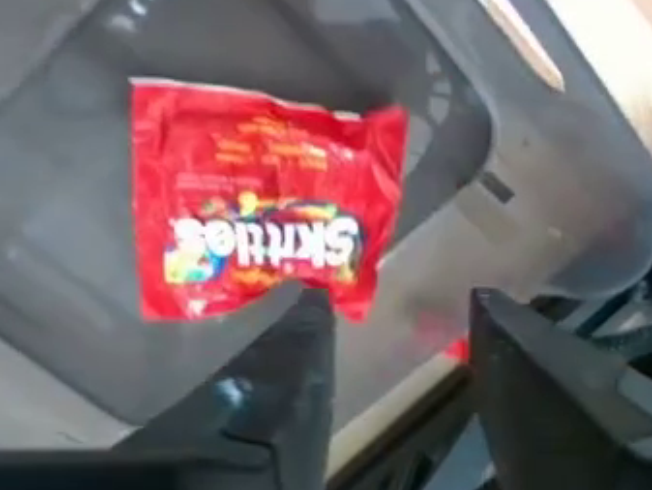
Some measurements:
Between the spot at pixel <573, 241> and the spot at pixel <66, 64>, which is at greater depth? Answer: The spot at pixel <573, 241>
I want to know how far the spot at pixel <198, 308> is from the camera. Answer in cm. Answer: About 19.8 cm
How far away does the spot at pixel <515, 95> sit from the point where this was shot in cm? Answer: About 20.0 cm
Now determine: the spot at pixel <527, 2> or the spot at pixel <556, 270>, which is farther from the camera? Answer: The spot at pixel <556, 270>
At what distance from the camera does the spot at pixel <343, 136> appear in cm? Answer: About 18.7 cm
